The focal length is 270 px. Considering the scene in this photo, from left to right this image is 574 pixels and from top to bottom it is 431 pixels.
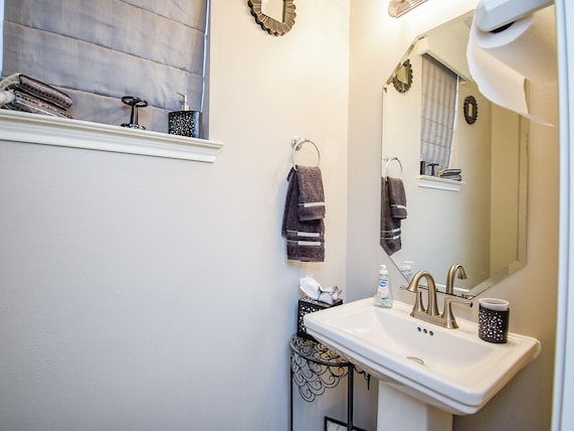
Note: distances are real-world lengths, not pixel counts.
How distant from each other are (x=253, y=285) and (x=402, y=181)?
32.7 inches

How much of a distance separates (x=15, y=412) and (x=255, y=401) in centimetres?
84

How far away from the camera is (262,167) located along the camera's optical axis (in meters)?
1.24

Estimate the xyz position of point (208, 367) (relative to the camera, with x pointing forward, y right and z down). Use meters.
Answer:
(1.10, -0.32, 0.61)

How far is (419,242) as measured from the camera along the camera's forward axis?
122 cm

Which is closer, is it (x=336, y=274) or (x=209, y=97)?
(x=209, y=97)

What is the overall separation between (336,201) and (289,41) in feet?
2.67

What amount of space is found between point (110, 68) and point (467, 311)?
1603mm

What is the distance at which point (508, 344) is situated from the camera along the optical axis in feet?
2.85

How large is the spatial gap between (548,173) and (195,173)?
1176 millimetres

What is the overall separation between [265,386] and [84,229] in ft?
3.31

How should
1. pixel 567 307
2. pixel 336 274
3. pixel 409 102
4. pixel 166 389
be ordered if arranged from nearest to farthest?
pixel 567 307, pixel 166 389, pixel 409 102, pixel 336 274

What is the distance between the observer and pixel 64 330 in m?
0.83

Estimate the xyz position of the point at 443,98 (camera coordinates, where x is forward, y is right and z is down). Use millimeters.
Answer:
(1154, 639, -480)

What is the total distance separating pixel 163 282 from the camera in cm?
100

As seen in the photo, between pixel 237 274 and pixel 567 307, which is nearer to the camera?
pixel 567 307

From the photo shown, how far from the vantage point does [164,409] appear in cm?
100

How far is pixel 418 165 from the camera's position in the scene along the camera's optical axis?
124 centimetres

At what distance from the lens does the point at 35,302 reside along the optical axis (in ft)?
2.60

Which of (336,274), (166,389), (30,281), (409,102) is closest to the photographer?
(30,281)

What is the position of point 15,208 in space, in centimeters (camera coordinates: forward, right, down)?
(77, -80, -2)

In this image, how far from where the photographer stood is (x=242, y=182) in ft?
3.87

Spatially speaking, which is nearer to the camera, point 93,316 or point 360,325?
point 93,316
